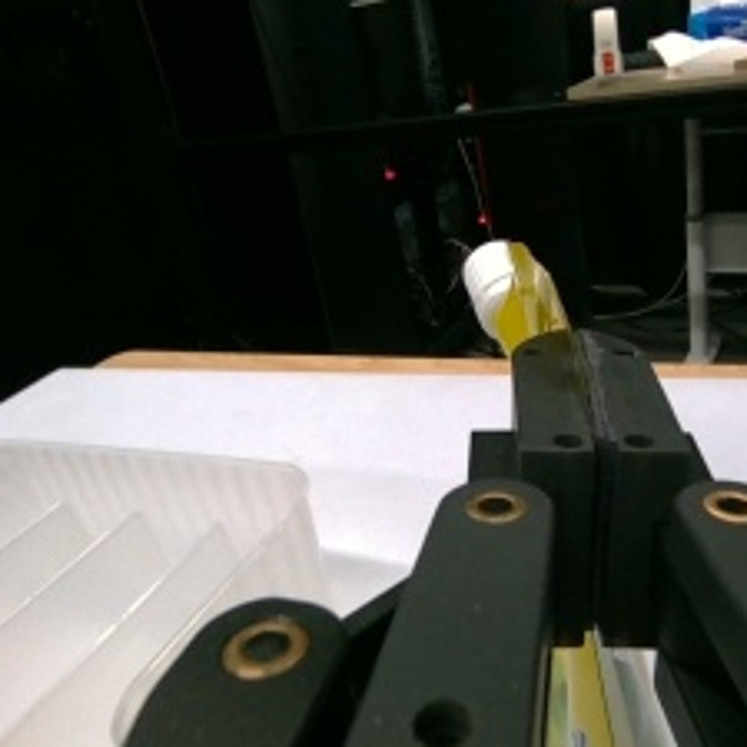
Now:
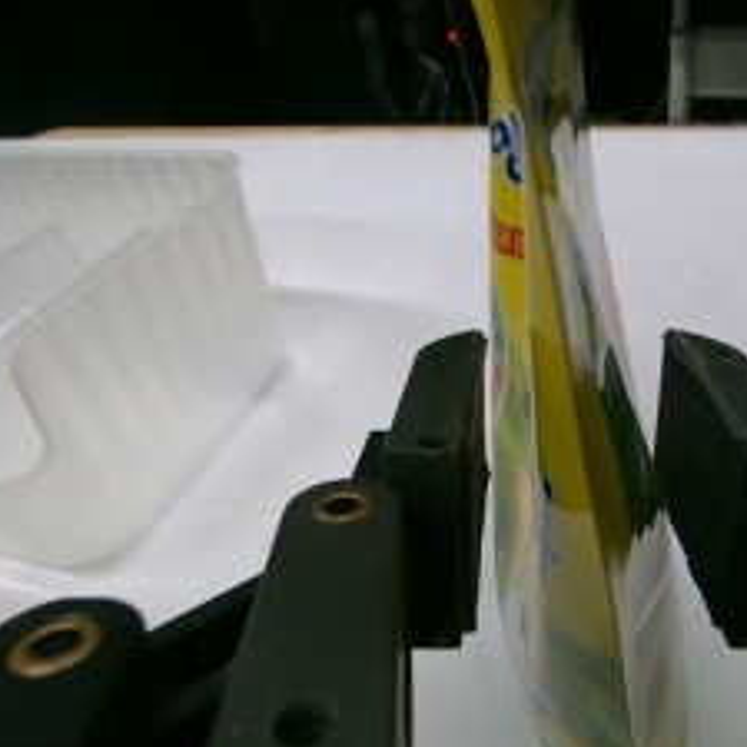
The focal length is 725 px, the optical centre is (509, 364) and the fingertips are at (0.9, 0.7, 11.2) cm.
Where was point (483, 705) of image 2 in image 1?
out of view
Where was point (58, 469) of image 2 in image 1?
out of view
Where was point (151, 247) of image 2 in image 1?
[227, 552]
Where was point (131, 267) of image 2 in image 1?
[210, 571]
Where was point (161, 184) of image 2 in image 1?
[237, 489]
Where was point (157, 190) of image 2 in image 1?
[233, 494]
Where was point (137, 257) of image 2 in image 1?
[215, 560]
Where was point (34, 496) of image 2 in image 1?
out of view
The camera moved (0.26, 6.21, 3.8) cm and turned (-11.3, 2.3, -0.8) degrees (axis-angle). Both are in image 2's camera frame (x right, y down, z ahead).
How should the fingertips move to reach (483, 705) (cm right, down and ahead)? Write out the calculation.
Match in image 1: out of view, so can't triangulate
Estimated depth ≈ 19.1 cm
Right of the camera = (x - centre x) · depth / focal length = (483 - 509) · 19.1 / 725 = -0.7 cm
Down from the camera = (y - centre y) · depth / focal length = (705 - 364) · 19.1 / 725 = 9.0 cm
From the fingertips = (right, down, depth) - fingertips = (-0.7, 9.0, 19.1) - (0.9, 0.7, 11.2) = (-1.6, 8.3, 7.9) cm
Is that point where the fingertips would close? no
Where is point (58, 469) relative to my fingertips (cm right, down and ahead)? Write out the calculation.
Match in image 1: out of view, so can't triangulate
Estimated depth ≈ 21.2 cm
Right of the camera ≈ -13.4 cm
Down from the camera ≈ 3.1 cm
From the fingertips = (right, down, depth) - fingertips = (-13.4, 3.1, 21.2) - (0.9, 0.7, 11.2) = (-14.3, 2.4, 10.0) cm
Is that point where the fingertips would close? no
